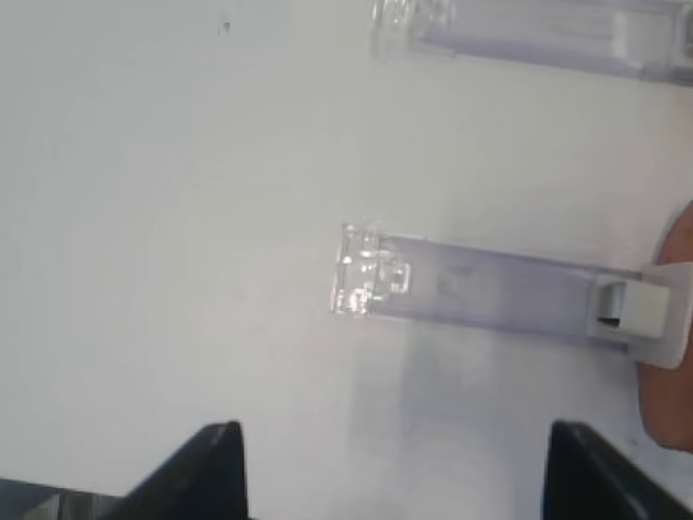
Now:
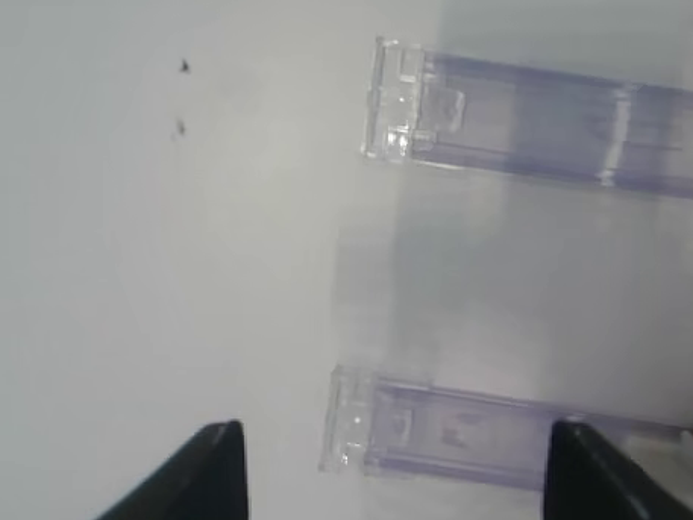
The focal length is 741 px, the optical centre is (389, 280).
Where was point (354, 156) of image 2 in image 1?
[364, 45]
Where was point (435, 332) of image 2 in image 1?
[431, 192]
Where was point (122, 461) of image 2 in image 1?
[154, 312]
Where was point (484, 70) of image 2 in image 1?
out of view
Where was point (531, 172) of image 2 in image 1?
[506, 57]
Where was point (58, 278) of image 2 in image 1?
[114, 146]
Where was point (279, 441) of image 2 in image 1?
[295, 292]
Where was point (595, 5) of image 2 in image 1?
out of view
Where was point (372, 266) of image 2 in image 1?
[378, 135]
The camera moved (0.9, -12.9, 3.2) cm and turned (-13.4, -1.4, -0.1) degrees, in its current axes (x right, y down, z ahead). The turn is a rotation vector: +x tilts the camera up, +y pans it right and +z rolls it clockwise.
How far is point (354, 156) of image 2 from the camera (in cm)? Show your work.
Match in image 1: (364, 45)
Lens distortion: small
Corrected for the turn = (364, 45) rotated by (13.4, 1.4, 0.1) degrees = (381, -165)
Disparity in y = -165 − 156 = -321 px
Pixels from centre = -165 − 280 = -445 px
Depth = (focal length × move down − pixels from centre × move ahead) ÷ disparity = (741 × (-12.9) − (-445) × 3.2) ÷ (-321) = (-9558.9 − (-1424)) ÷ (-321) = -8134.9 ÷ (-321) = 25.3 cm
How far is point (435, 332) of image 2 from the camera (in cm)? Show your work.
Match in image 1: (431, 192)
Lens distortion: small
Corrected for the turn = (431, 192) rotated by (13.4, 1.4, 0.1) degrees = (453, 8)
Disparity in y = 8 − 332 = -324 px
Pixels from centre = 8 − 280 = -272 px
Depth = (focal length × move down − pixels from centre × move ahead) ÷ disparity = (741 × (-12.9) − (-272) × 3.2) ÷ (-324) = (-9558.9 − (-870.4)) ÷ (-324) = -8688.5 ÷ (-324) = 26.8 cm
